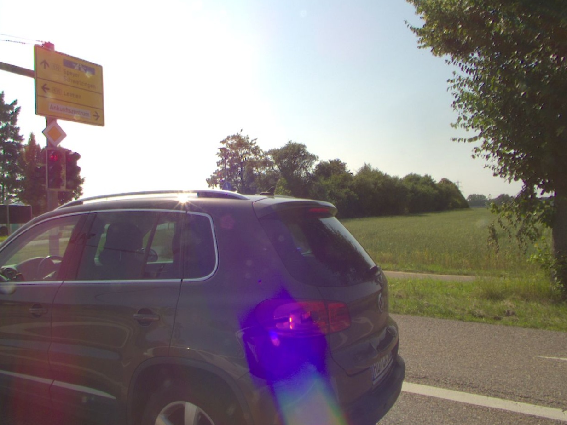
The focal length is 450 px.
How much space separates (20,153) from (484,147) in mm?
63808

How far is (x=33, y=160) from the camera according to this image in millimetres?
54487

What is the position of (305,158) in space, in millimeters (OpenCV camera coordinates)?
(2131, -5449, 48457)

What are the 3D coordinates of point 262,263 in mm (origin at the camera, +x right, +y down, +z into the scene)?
(-116, 249, 2303)

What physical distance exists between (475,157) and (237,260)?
876cm

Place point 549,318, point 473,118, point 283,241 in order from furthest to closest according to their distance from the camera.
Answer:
point 473,118, point 549,318, point 283,241

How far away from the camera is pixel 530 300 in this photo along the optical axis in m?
8.58

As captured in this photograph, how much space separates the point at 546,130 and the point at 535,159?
0.80 metres

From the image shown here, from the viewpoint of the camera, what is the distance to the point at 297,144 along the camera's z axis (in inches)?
2040

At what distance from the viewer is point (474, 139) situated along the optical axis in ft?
31.8

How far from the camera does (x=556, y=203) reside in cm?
869

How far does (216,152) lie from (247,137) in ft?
18.5

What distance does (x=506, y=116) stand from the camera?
344 inches

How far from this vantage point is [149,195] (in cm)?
283

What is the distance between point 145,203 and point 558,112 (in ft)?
24.0

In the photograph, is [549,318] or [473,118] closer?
[549,318]

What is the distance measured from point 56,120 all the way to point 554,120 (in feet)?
41.9

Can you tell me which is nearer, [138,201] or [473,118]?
[138,201]

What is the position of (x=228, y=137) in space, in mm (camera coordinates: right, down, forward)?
(-8695, -11092, 69237)

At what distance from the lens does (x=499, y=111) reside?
28.7 ft

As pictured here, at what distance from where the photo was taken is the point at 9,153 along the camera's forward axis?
57.1 meters

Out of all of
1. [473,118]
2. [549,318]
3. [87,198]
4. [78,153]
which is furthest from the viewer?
[78,153]

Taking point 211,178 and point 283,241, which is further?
point 211,178
